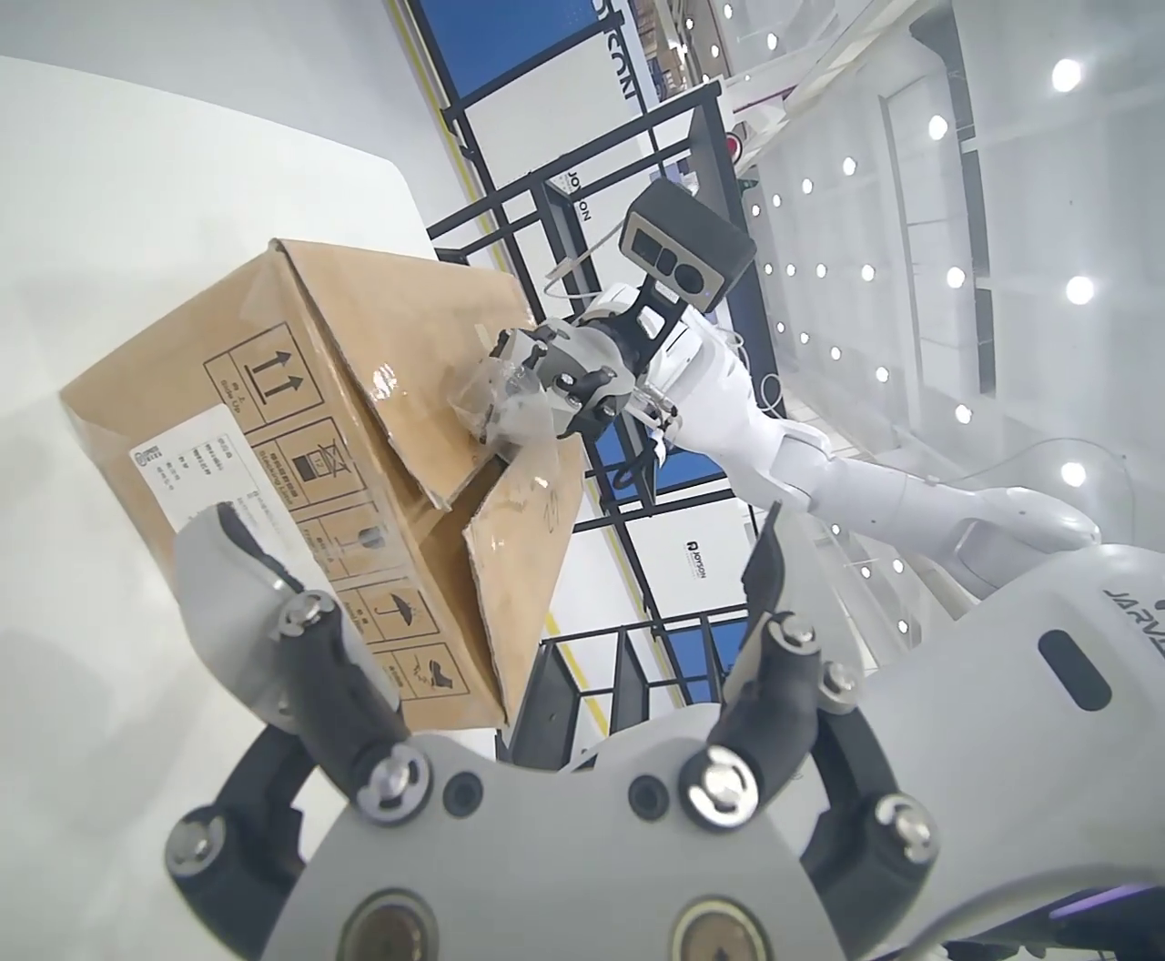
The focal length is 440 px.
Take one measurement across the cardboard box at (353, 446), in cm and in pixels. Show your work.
Real span ≈ 23.2 cm
Edge pixels: (233, 272), (523, 692)
Apparent span = √((523 - 233)² + (692 - 272)²) = 510 px
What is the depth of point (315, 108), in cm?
142.7
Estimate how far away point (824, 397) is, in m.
5.123
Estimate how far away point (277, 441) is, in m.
0.181
